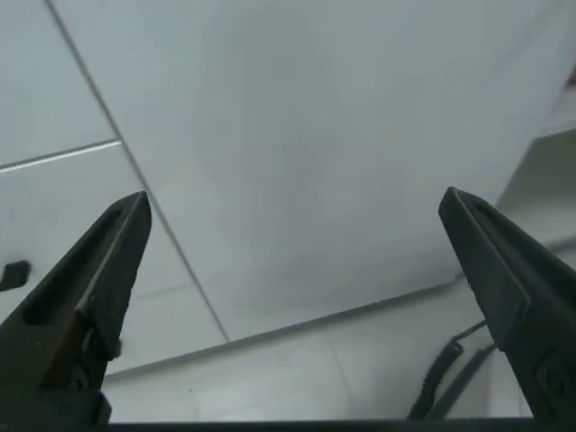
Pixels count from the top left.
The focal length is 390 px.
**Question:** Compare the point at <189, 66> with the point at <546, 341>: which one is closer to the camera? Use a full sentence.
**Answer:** Comparing the point at <189, 66> with the point at <546, 341>, the nearer to the camera is the point at <546, 341>.

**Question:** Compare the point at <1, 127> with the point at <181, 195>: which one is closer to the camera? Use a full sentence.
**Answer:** Comparing the point at <1, 127> with the point at <181, 195>, the nearer to the camera is the point at <1, 127>.

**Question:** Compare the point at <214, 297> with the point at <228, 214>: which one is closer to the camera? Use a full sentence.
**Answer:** Comparing the point at <214, 297> with the point at <228, 214>, the nearer to the camera is the point at <228, 214>.

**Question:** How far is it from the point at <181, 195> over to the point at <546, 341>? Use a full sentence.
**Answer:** Measured in 3D, the distance from the point at <181, 195> to the point at <546, 341> is 30.3cm.

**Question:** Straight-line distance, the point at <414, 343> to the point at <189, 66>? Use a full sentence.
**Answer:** The point at <414, 343> and the point at <189, 66> are 64.0cm apart.

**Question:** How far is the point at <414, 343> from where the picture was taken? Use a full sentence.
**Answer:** The range from the camera to the point at <414, 343> is 71.7cm.

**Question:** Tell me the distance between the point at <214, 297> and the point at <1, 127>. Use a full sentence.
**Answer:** Going straight from the point at <214, 297> to the point at <1, 127> covers 31.7cm.

